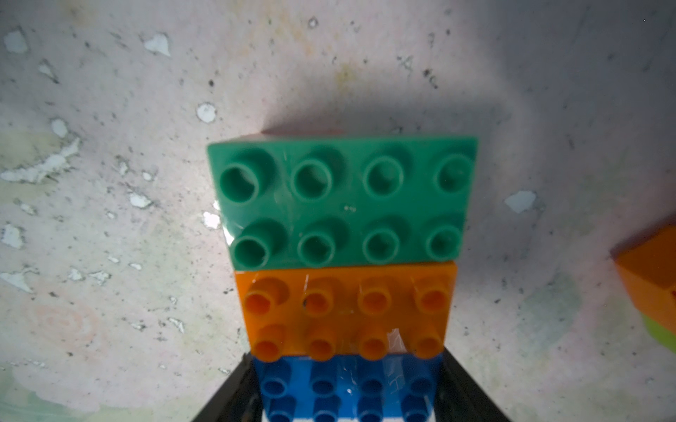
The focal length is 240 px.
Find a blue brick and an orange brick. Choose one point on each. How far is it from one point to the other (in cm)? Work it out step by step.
Blue brick: pixel (348, 387), depth ~ 8.3 cm
Orange brick: pixel (345, 310), depth ~ 7.2 cm
Difference across the image ~ 2.9 cm
Depth difference = 8.3 - 7.2 = 1.1 cm
Distance = sqrt(difference across the image**2 + depth difference**2) = sqrt(2.9**2 + 1.1**2) = 3.1 cm
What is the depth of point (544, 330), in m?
0.12
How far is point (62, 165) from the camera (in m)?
0.09
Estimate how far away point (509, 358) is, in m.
0.13
